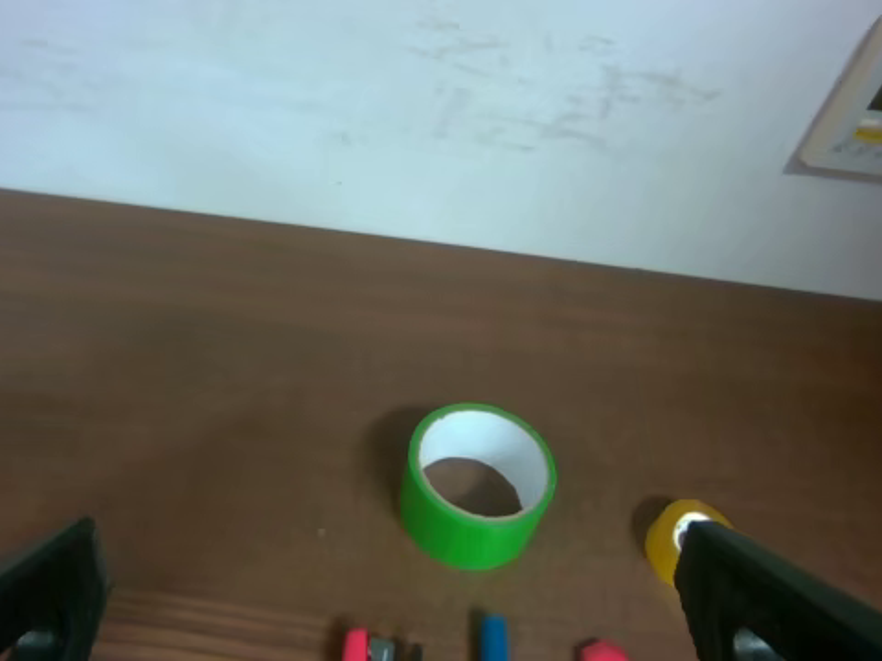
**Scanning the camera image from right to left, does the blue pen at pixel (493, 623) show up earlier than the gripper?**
Yes.

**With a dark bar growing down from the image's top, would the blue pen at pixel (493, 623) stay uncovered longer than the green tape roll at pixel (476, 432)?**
Yes.

